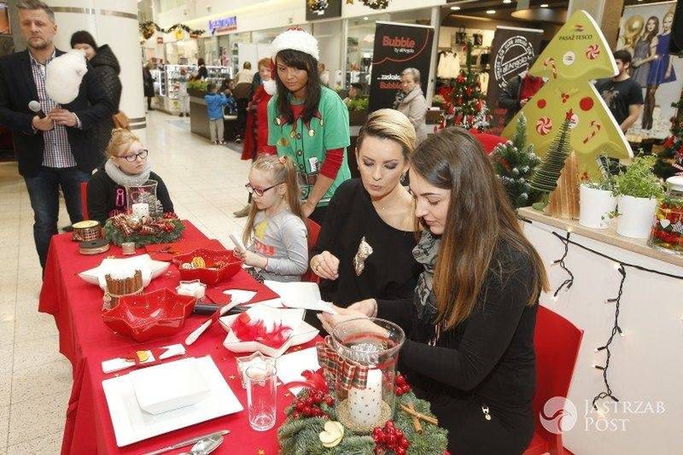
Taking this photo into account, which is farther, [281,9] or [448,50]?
[281,9]

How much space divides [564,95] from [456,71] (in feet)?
26.4

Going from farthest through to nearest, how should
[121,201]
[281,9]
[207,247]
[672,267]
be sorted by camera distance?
[281,9] → [121,201] → [207,247] → [672,267]

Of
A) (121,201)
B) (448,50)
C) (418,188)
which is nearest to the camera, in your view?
(418,188)

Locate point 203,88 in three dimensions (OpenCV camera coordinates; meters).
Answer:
(-3.21, -3.24, 10.98)

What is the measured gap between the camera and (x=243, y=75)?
11.1 metres

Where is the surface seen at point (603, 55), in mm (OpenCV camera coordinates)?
(1345, -887, 2422)

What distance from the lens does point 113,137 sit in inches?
101

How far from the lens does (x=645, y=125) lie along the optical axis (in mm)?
6273

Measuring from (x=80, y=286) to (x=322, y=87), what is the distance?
1.66 meters

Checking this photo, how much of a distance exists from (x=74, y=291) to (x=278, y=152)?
1.45 meters

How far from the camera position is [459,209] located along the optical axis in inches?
50.3

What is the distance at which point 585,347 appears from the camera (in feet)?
6.79

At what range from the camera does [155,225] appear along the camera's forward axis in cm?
229

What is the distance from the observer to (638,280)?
1.85 meters

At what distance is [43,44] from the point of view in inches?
114

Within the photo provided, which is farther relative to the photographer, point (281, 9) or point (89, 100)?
point (281, 9)

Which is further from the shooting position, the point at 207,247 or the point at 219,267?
the point at 207,247

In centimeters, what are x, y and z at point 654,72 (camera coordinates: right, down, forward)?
(403, -199, 607)

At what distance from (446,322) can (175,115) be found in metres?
16.6

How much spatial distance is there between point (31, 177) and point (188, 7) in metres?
20.4

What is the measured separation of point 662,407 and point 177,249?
2.11 m

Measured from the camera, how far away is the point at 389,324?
1.08 meters
